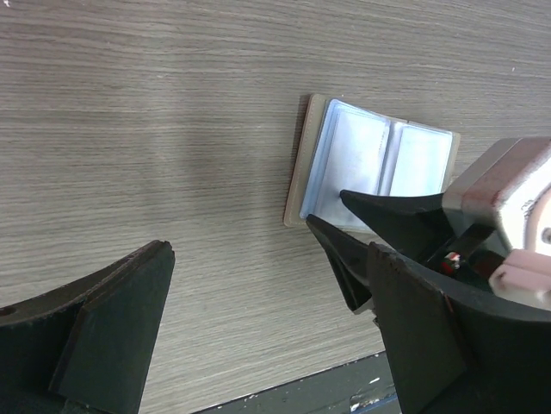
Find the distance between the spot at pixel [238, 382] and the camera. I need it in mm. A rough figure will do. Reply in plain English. I'd estimate 281 mm.
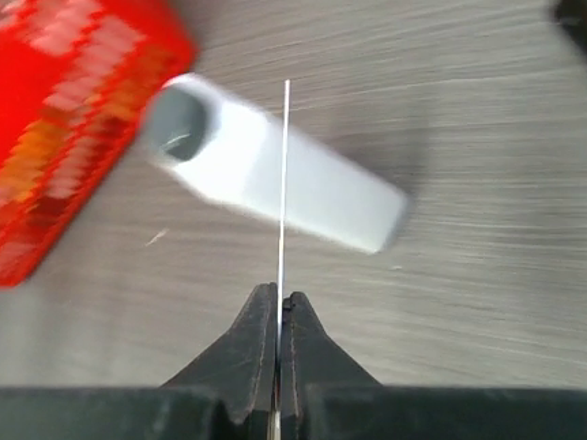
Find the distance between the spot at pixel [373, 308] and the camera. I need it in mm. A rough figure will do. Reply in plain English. I'd estimate 358 mm.
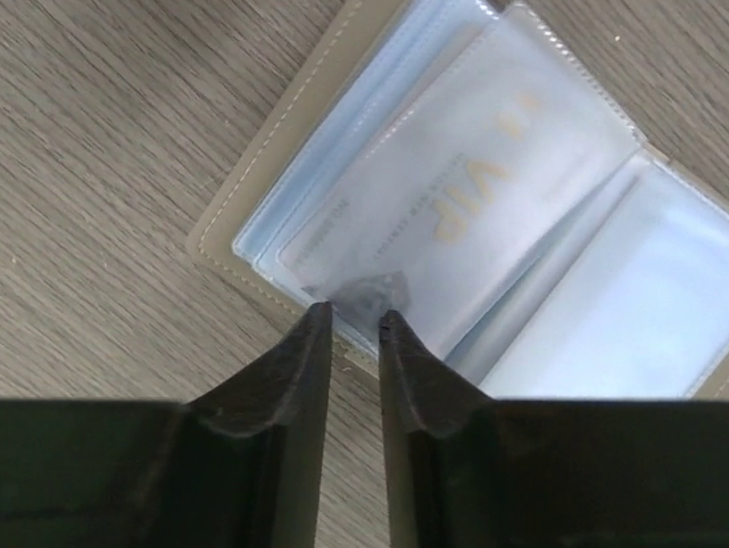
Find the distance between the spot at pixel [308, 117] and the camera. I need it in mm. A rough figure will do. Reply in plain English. I'd estimate 147 mm.
